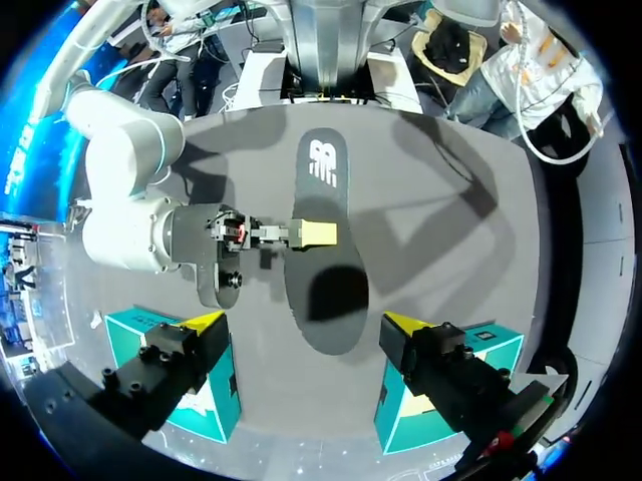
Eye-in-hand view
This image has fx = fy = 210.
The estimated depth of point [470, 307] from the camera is 445 millimeters.
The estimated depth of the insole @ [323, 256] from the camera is 221 millimeters.
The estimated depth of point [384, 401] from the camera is 396 millimeters.
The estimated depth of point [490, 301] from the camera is 442 millimeters.
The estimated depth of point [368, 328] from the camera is 456 millimeters.
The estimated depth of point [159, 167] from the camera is 248 millimeters.
